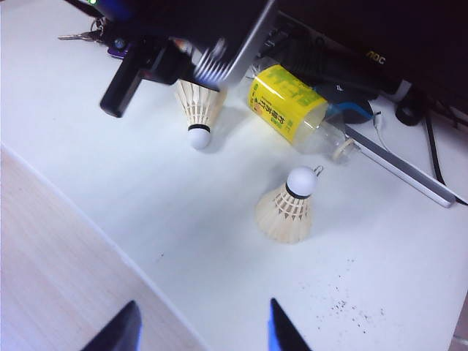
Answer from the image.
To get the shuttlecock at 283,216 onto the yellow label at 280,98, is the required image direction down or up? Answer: up
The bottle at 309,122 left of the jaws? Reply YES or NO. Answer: NO
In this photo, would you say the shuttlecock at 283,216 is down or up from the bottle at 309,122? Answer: down
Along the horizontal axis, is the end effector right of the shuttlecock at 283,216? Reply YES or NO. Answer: NO
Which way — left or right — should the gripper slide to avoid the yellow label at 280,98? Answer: left
